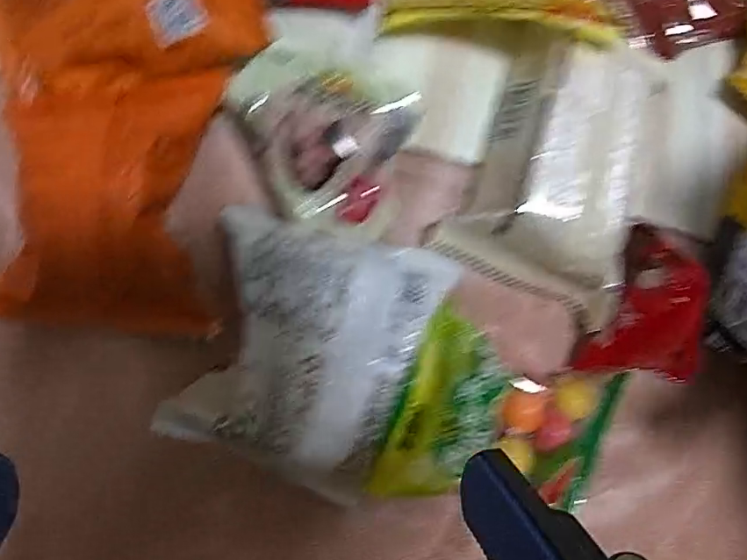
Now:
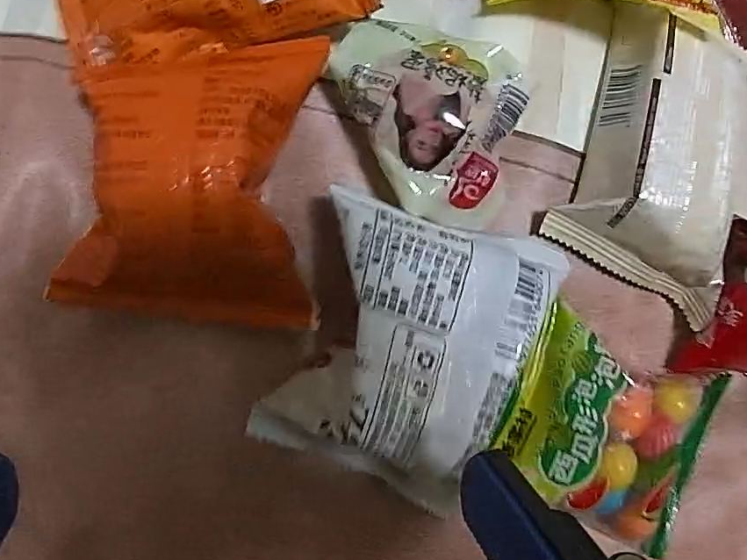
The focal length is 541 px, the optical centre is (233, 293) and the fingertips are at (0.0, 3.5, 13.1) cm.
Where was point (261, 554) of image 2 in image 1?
[184, 542]
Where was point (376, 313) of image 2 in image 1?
[264, 322]
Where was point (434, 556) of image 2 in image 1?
[341, 543]
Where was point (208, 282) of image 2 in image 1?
[118, 298]
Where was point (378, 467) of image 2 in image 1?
[275, 460]
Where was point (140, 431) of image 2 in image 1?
[68, 432]
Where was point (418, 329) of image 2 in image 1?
[304, 335]
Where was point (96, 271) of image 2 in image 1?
[25, 289]
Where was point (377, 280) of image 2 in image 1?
[264, 292]
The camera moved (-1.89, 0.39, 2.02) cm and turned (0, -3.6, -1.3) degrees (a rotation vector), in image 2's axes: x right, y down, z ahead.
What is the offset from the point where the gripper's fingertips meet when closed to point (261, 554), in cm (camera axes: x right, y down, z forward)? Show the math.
Same point in image 1: (184, 542)
Lens distortion: too large to triangulate
Depth: about 16.9 cm
Right of the camera: about 0.9 cm
Down from the camera: about 8.9 cm
From the fingertips = (right, down, depth) - fingertips = (0.9, 8.9, 16.9) - (0.0, 3.5, 13.1) = (0.9, 5.4, 3.8) cm
If I closed now, would that point be between the fingertips? no
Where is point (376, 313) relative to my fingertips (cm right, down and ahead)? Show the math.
Same point in image 1: (264, 322)
Lens distortion: small
Without the rotation = (264, 322) rotated by (0, 3.6, 1.3) degrees = (298, 323)
Disparity in x = 298 - 376 = -78 px
Pixels from centre = 298 - 233 = 65 px
Depth = (focal length * move right - pixels from centre * move ahead) / disparity = (541 * (-1.89) - 65 * 2.02) / (-78) = (-1022.49 - 131.3) / (-78) = -1153.79 / (-78) = 14.8 cm
Right of the camera = (x - centre x) * depth / focal length = (376 - 233) * 14.8 / 541 = 3.9 cm
Down from the camera = (y - centre y) * depth / focal length = (313 - 293) * 14.8 / 541 = 0.5 cm
From the fingertips = (right, down, depth) - fingertips = (3.9, 0.5, 14.8) - (0.0, 3.5, 13.1) = (3.9, -3.0, 1.7) cm
If I closed now, would that point be between the fingertips? no
